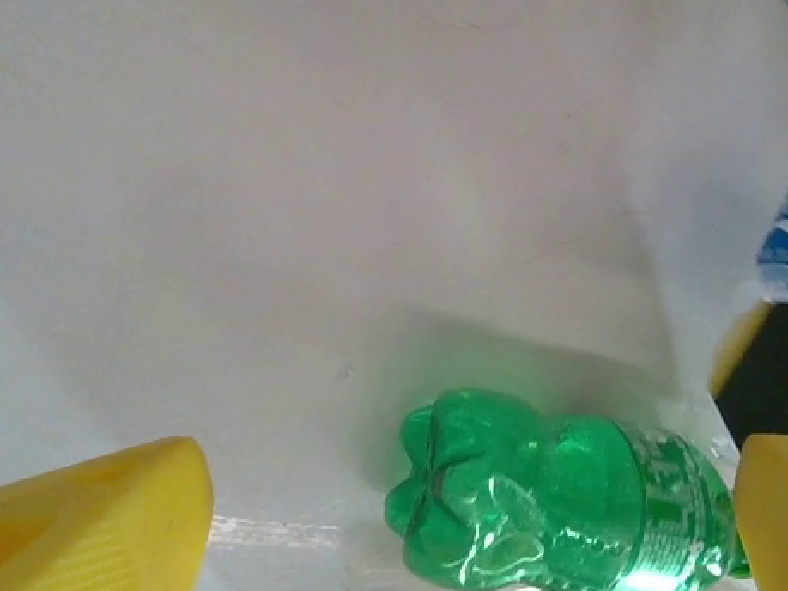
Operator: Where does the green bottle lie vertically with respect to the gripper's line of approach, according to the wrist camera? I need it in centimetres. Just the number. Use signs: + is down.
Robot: +9.5
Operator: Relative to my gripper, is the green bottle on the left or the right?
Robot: right
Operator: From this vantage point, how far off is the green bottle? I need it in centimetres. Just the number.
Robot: 20.2
